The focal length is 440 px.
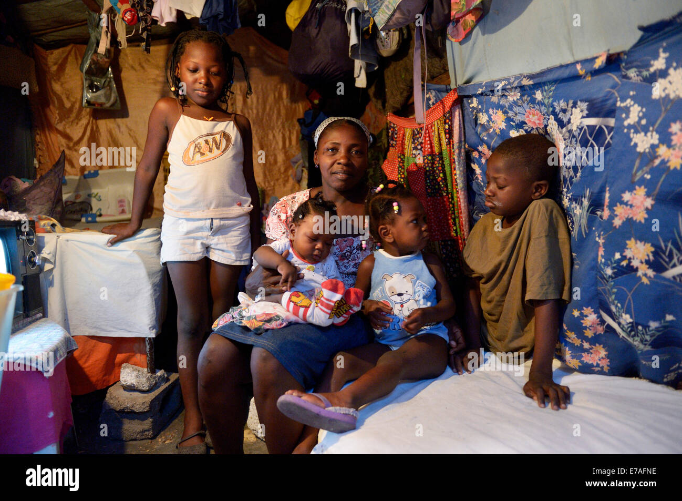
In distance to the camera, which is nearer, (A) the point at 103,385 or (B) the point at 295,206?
(B) the point at 295,206

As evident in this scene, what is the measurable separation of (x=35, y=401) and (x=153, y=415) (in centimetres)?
102

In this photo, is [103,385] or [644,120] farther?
[103,385]

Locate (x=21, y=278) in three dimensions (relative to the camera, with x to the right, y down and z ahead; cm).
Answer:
(-162, 14, 224)

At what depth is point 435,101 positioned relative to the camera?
2385mm

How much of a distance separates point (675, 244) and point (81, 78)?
16.2ft

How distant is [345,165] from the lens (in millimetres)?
2078

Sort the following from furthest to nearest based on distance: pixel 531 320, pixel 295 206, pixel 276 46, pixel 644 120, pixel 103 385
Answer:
pixel 276 46
pixel 103 385
pixel 295 206
pixel 531 320
pixel 644 120

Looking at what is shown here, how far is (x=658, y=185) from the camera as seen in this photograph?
4.71 feet

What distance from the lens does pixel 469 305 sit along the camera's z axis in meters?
1.96

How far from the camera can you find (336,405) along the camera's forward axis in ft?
4.58

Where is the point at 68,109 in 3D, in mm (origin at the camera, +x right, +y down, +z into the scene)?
(-2683, -1389, 4356)

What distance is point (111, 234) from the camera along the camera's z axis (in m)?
2.64

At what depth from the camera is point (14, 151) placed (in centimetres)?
413

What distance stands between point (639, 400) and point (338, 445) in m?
0.99

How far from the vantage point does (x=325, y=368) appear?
166cm

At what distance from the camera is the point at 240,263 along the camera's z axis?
2324 millimetres

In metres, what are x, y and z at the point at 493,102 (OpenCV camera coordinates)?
(0.71, -0.69, 2.05)

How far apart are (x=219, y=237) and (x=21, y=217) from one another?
1.07m

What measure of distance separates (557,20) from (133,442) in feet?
10.0

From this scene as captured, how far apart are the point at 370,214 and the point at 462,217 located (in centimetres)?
51

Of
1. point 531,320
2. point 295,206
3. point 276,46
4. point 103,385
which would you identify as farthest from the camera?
point 276,46
